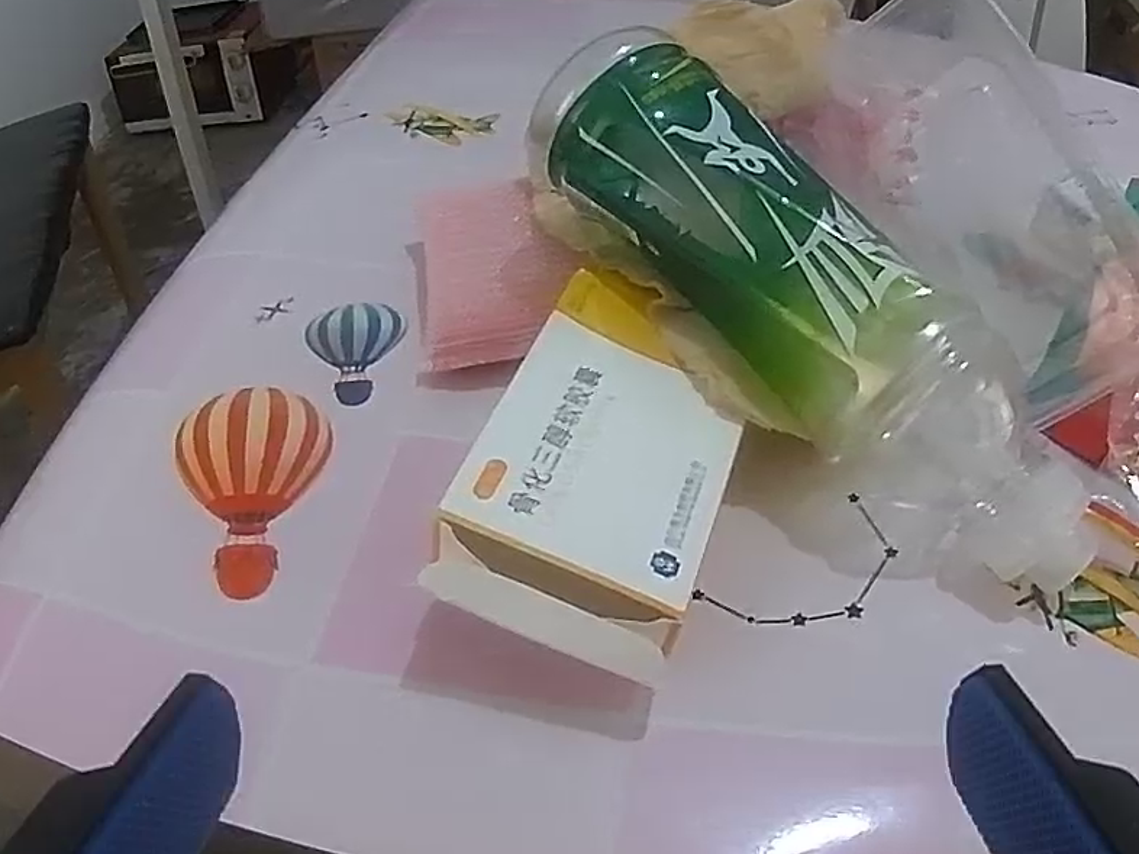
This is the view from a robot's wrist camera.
- What does the white-and-orange cardboard box measure across?
A: 5 inches
B: 3 inches
- B
- Tell me how far into the scene the white-and-orange cardboard box sits, measured from the camera.
A: 10 inches
B: 22 inches
C: 49 inches
- A
- What's the camera depth reading for the pink patterned table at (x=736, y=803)?
A: 15 inches
B: 26 inches
C: 46 inches
D: 9 inches
- D
